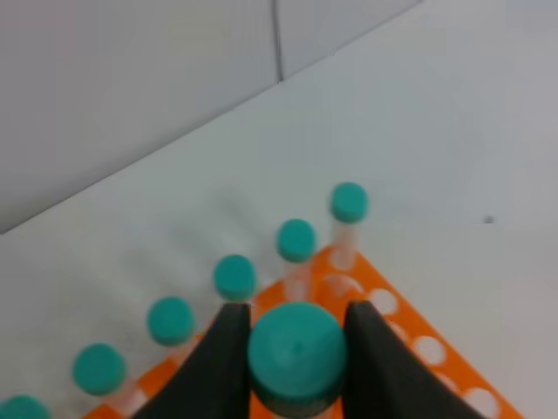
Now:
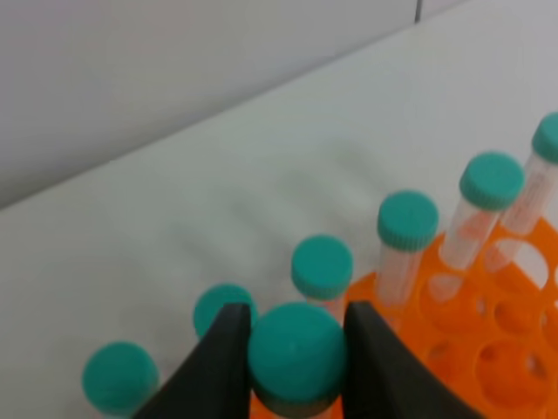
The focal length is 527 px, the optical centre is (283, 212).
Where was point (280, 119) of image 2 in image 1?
[180, 174]
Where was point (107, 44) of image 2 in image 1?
[16, 129]
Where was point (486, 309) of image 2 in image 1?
hidden
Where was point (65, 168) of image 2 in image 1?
out of view
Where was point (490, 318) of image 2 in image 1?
hidden
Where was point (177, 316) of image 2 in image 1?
hidden
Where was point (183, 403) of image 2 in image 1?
on the gripper
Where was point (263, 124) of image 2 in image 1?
[166, 180]
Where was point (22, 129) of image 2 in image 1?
out of view
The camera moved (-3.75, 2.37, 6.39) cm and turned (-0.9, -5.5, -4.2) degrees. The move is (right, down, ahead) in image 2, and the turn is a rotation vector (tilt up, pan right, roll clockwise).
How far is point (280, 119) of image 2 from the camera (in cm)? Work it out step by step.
Match in image 1: (180, 174)
Lens distortion: small
Without the rotation = (180, 174) rotated by (0.9, 5.5, 4.2) degrees = (235, 161)
Parallax in x = 235 - 280 = -45 px
Pixels from centre = 235 - 283 = -48 px
Depth = (focal length * move right - pixels from centre * move ahead) / parallax = (527 * (-3.75) - (-48) * 6.39) / (-45) = (-1976.25 - (-306.72)) / (-45) = -1669.53 / (-45) = 37.1 cm
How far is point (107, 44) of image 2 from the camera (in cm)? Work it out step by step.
Match in image 1: (16, 129)
Lens distortion: small
Without the rotation = (16, 129) rotated by (0.9, 5.5, 4.2) degrees = (83, 107)
Parallax in y = 107 - 44 = 63 px
Pixels from centre = 107 - 212 = -105 px
Depth = (focal length * move down - pixels from centre * move ahead) / parallax = (527 * 2.37 - (-105) * 6.39) / 63 = (1248.99 - (-670.95)) / 63 = 1919.94 / 63 = 30.5 cm
